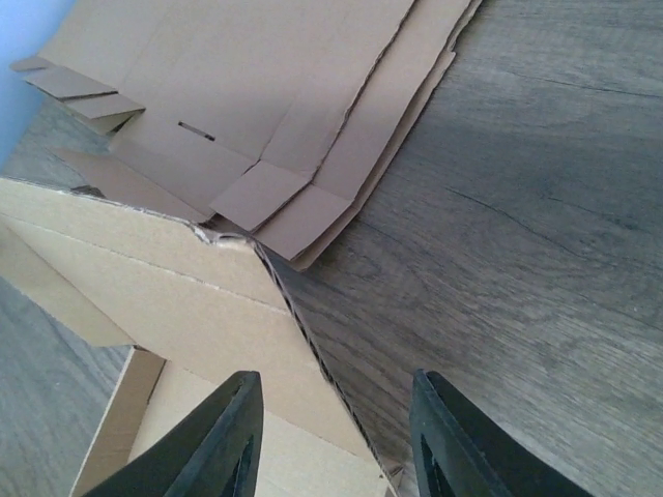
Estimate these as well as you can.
Prompt: How much farther from the viewer is the surface at (348,451) than the surface at (228,435) (m)? No need to be exact. Format: JSON
Response: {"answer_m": 0.16}

Prompt: What's the distance between the surface at (97,380) and the surface at (156,116) (m)? No need to be exact. Format: JSON
Response: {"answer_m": 0.26}

Prompt: the surface at (248,303) vs the surface at (97,380), which is further away
Format: JSON
Response: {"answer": "surface at (97,380)"}

Prompt: Which is nearest the camera out of the surface at (384,327) and the surface at (157,57)? Format: JSON
Response: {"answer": "surface at (384,327)"}

Prompt: camera to the surface at (156,116) distance pls
Give it in m. No need to be exact. Format: JSON
Response: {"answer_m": 0.41}

